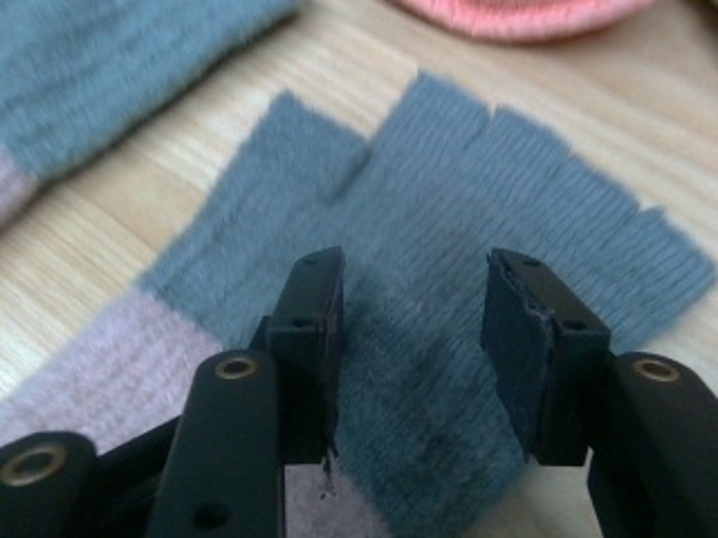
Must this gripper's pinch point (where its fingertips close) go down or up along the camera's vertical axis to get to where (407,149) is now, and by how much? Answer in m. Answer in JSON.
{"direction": "up", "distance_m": 0.041}

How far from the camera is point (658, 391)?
0.06 metres

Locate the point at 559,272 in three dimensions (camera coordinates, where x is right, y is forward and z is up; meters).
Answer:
(0.049, 0.119, -0.001)

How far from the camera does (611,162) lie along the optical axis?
139mm

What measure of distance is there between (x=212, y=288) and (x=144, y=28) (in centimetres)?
8.6

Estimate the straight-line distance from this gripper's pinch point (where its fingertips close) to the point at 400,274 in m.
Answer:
0.01

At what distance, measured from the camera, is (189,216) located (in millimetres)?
134

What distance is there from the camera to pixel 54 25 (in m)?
0.15

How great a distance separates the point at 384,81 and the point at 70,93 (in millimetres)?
91

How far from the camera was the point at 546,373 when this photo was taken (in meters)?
0.07

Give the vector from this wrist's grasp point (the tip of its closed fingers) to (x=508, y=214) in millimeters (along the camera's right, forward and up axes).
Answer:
(30, 19, 21)

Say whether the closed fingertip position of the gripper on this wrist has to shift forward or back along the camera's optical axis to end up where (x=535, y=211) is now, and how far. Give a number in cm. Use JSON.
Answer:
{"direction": "forward", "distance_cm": 1.9}

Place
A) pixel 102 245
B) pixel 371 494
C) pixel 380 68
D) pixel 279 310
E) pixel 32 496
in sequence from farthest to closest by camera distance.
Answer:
pixel 380 68 > pixel 102 245 > pixel 371 494 > pixel 279 310 > pixel 32 496

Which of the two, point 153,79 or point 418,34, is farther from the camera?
point 418,34

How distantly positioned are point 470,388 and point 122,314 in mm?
87

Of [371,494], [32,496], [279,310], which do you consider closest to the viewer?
[32,496]

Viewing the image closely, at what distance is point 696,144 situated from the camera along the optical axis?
14.2 cm

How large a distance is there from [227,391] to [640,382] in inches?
2.09

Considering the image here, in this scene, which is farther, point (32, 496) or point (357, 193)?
point (357, 193)

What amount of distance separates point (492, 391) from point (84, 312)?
0.10 m

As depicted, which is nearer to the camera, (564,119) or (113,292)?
(113,292)

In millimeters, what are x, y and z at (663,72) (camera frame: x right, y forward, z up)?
(97, 153, 63)

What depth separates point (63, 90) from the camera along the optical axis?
0.453 ft

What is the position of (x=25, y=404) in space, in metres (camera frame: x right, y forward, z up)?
(-0.077, 0.114, -0.032)

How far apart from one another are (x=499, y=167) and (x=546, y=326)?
7.6 cm

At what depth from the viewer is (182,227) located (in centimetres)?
13.2

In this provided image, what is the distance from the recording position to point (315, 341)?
0.07m
